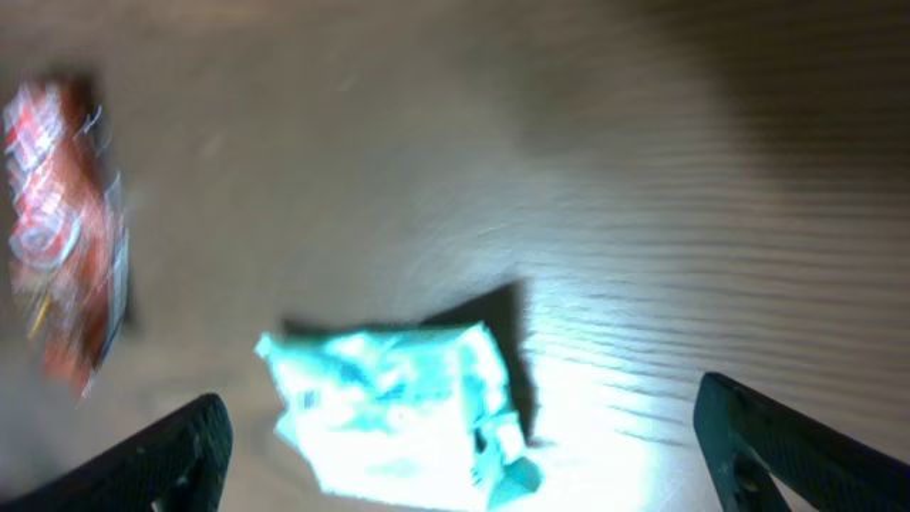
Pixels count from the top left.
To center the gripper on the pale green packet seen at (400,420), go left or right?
Left, no doubt.
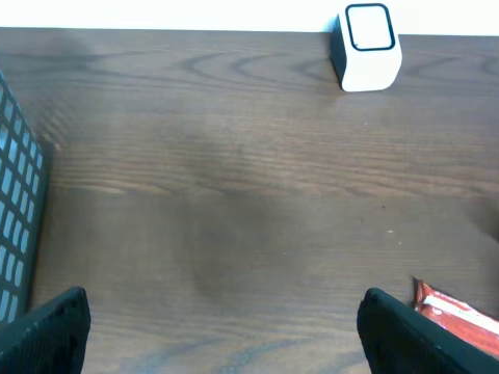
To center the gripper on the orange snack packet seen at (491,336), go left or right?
Right, no doubt.
